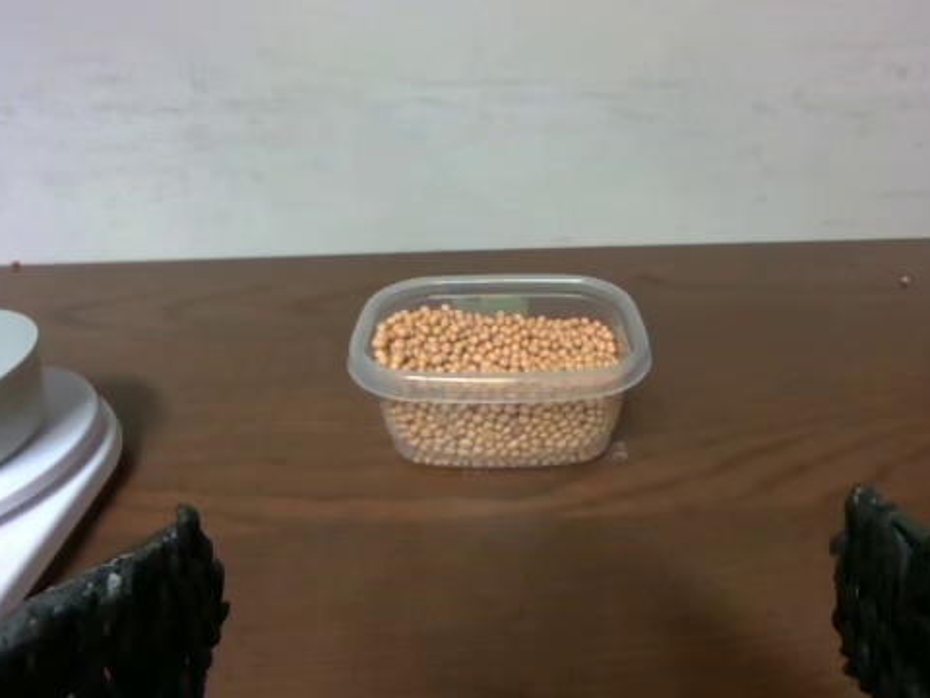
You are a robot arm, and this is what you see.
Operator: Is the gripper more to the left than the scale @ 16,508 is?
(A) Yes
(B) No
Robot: B
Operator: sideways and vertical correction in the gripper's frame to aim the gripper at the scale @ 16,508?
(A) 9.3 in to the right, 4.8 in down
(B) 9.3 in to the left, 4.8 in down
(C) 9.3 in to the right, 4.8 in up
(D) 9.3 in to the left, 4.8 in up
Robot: B
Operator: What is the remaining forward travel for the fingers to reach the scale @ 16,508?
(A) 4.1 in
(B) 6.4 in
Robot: B
